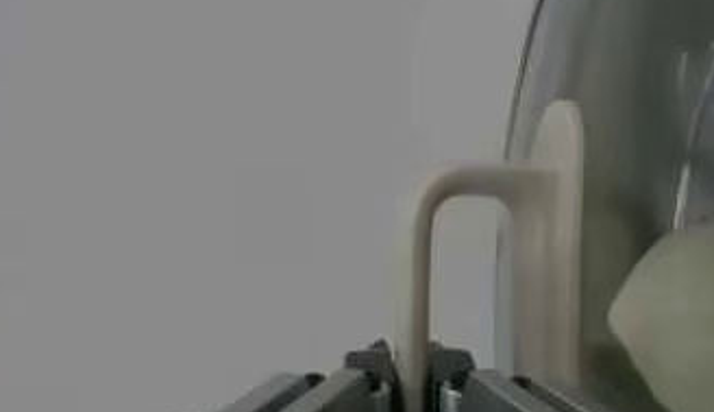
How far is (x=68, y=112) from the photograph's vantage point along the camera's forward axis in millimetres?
499

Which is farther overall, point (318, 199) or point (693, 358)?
point (318, 199)

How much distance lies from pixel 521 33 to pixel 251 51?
0.646 feet

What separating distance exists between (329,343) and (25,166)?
0.794 ft

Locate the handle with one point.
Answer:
(419, 273)

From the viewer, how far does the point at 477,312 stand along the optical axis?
0.51 meters

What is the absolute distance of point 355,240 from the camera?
1.663 ft

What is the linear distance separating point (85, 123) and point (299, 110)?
0.484ft

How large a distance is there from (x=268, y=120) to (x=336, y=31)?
81 mm

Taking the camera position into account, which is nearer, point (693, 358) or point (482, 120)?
point (693, 358)

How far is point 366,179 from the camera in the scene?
0.51m

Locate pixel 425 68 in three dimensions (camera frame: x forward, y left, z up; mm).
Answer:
(514, -50, 99)

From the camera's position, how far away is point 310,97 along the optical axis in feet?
1.67

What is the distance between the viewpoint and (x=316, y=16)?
20.14 inches

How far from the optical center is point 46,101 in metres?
0.50

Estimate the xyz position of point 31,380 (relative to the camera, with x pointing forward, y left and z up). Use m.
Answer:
(0.491, 0.219, -0.117)

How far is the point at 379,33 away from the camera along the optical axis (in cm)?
51.4
